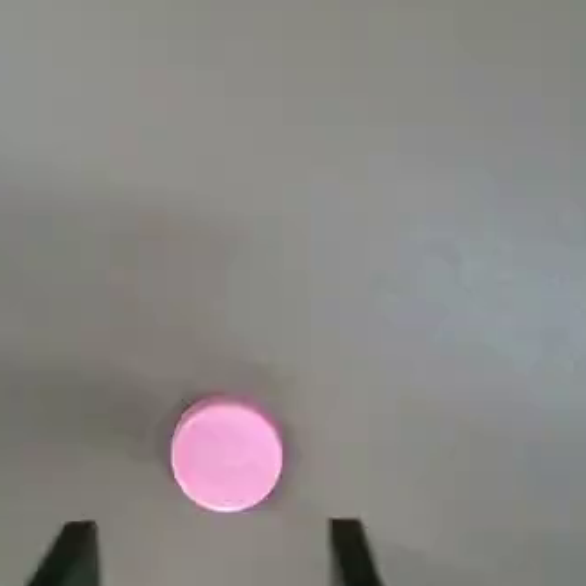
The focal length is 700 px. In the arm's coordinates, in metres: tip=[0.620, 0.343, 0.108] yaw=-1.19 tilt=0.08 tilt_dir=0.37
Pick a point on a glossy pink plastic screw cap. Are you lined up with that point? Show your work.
Glossy pink plastic screw cap: at (227, 443)
Going straight down, the gripper lands at: (232, 448)
Error right in the image ≈ -0.001 m
Error up in the image ≈ 0.002 m
Image right, in the arm's axes = (cos(yaw), sin(yaw)) = (cos(-1.19), sin(-1.19)) = (0.372, -0.928)
Image up, in the arm's axes = (-sin(yaw), cos(yaw)) = (0.928, 0.372)
Move = error right × image right + error up × image up = -0.001 × (0.372, -0.928) + 0.002 × (0.928, 0.372) = (0.001, 0.002) m
Goal = tip + move = (0.620, 0.343) + (0.001, 0.002) = (0.621, 0.345) m
Length of the move = √(0.001² + 0.002²) = 0.002 m
Lined up (within 0.02 m)? 0.002 < 0.02, so yes
